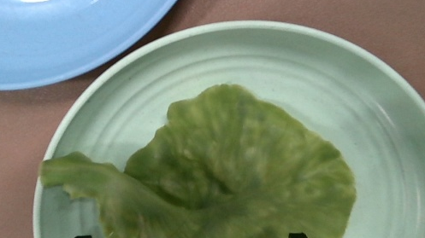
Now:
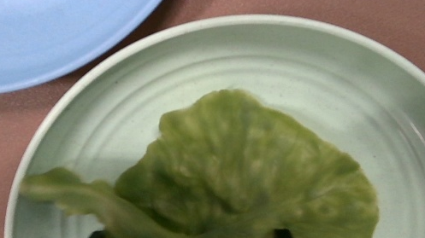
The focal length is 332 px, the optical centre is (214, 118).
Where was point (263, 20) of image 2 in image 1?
[256, 26]
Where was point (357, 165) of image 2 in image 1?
[338, 152]
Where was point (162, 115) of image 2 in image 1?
[171, 104]
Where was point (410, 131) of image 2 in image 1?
[385, 121]
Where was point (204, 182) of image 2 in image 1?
[206, 166]
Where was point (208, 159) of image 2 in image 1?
[209, 144]
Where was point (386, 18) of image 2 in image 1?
[365, 22]
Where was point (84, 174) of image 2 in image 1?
[100, 159]
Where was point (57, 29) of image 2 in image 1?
[78, 32]
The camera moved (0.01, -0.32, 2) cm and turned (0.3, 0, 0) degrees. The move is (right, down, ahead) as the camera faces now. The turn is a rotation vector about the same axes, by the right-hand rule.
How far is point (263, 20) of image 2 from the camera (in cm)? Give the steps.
Same point in image 1: (256, 26)
Lens distortion: small
With the camera's turn undone = (256, 26) rotated by (-0.3, 0, 0) degrees = (256, 28)
Parallax in y = 28 - 20 = 8 px, too small to triangulate
Depth ~ 11.2 cm
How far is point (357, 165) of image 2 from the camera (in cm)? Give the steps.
Same point in image 1: (338, 152)
Lens distortion: small
With the camera's turn undone = (338, 152) rotated by (-0.3, 0, 0) degrees = (338, 154)
Parallax in x = 338 - 357 = -19 px
Pixels from centre = 338 - 214 = 124 px
Depth = (focal length * move right - pixels from centre * move ahead) / parallax = (332 * 0.01 - 124 * 2) / (-19) = (3.32 - 248) / (-19) = -244.68 / (-19) = 12.9 cm
